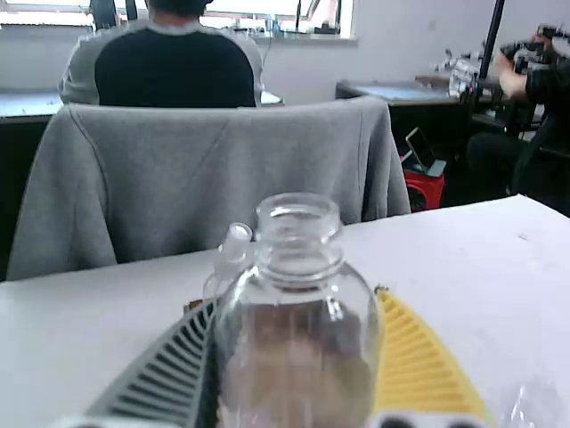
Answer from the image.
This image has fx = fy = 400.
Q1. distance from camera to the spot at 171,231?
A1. ~59.5 centimetres

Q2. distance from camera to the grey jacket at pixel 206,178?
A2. ~56.3 centimetres

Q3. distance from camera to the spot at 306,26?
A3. ~245.6 centimetres

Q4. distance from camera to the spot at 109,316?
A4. ~46.0 centimetres

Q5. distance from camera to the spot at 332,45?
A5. ~254.9 centimetres

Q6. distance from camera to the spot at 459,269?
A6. ~54.9 centimetres

